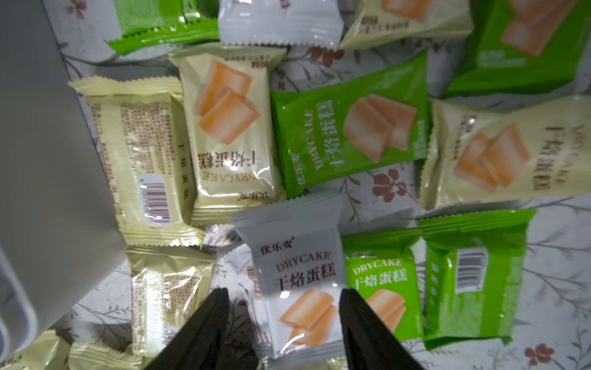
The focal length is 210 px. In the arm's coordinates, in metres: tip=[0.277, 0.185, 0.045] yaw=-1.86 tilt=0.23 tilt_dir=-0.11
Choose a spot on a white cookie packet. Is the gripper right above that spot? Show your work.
White cookie packet: at (255, 22)
Spot straight below the gripper: (288, 281)
Error right in the picture ≈ -0.015 m
Error up in the picture ≈ 0.112 m
Picture right, in the arm's axes = (cos(yaw), sin(yaw)) = (cos(-1.86), sin(-1.86)) = (-0.285, -0.958)
Picture up, in the arm's axes = (-sin(yaw), cos(yaw)) = (0.958, -0.285)
Move = error right × picture right + error up × picture up = -0.015 × (-0.285, -0.958) + 0.112 × (0.958, -0.285) = (0.112, -0.018) m
New position = tip + move = (0.277, 0.185) + (0.112, -0.018) = (0.389, 0.167) m
Distance to move = √(0.112² + (-0.018)²) = 0.113 m
Lined up (within 0.02 m)? 0.113 ≥ 0.02, so no
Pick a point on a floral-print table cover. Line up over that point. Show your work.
Floral-print table cover: at (374, 187)
Spot straight below the gripper: (288, 281)
Error right in the picture ≈ 0.048 m
Error up in the picture ≈ 0.041 m
Picture right, in the arm's axes = (cos(yaw), sin(yaw)) = (cos(-1.86), sin(-1.86)) = (-0.285, -0.958)
Picture up, in the arm's axes = (-sin(yaw), cos(yaw)) = (0.958, -0.285)
Move = error right × picture right + error up × picture up = 0.048 × (-0.285, -0.958) + 0.041 × (0.958, -0.285) = (0.026, -0.058) m
New position = tip + move = (0.277, 0.185) + (0.026, -0.058) = (0.303, 0.127) m
Distance to move = √(0.026² + (-0.058)²) = 0.064 m
Lined up already (within 0.02 m)? 0.064 ≥ 0.02, so no
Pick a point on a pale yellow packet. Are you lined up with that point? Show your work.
Pale yellow packet: at (138, 113)
Spot straight below the gripper: (288, 281)
Error right in the picture ≈ -0.072 m
Error up in the picture ≈ 0.078 m
Picture right, in the arm's axes = (cos(yaw), sin(yaw)) = (cos(-1.86), sin(-1.86)) = (-0.285, -0.958)
Picture up, in the arm's axes = (-sin(yaw), cos(yaw)) = (0.958, -0.285)
Move = error right × picture right + error up × picture up = -0.072 × (-0.285, -0.958) + 0.078 × (0.958, -0.285) = (0.095, 0.047) m
New position = tip + move = (0.277, 0.185) + (0.095, 0.047) = (0.372, 0.232) m
Distance to move = √(0.095² + 0.047²) = 0.106 m
Lined up (within 0.02 m)? 0.106 ≥ 0.02, so no
